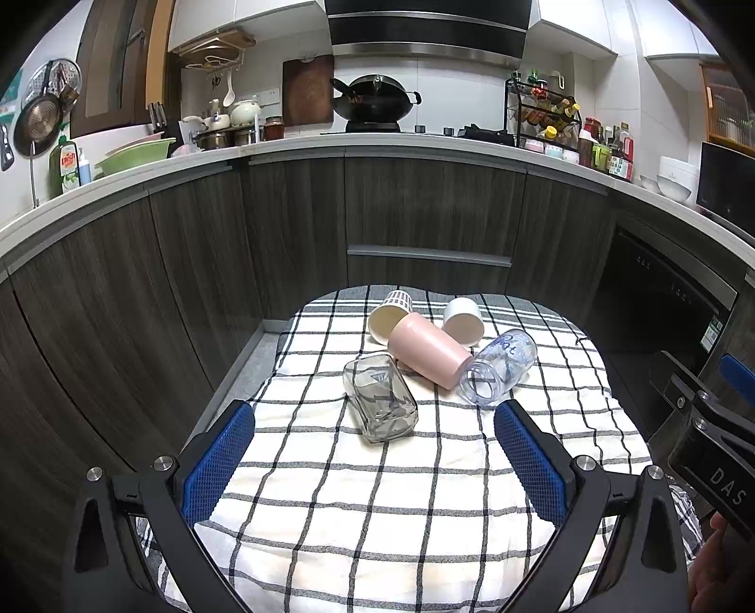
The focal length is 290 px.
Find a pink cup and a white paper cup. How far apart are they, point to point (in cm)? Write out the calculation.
Pink cup: at (418, 341), depth ≈ 38.8 cm
White paper cup: at (397, 305), depth ≈ 44.4 cm
Gap across the image ≈ 5.7 cm
Depth gap = 44.4 - 38.8 = 5.6 cm
Distance = √(gap across the image² + depth gap²) = √(5.7² + 5.6²) = 8.0 cm
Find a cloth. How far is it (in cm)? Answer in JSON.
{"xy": [323, 520], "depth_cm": 23.5}
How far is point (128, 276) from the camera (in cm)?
45.9
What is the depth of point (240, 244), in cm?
95.4
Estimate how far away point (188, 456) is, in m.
0.068
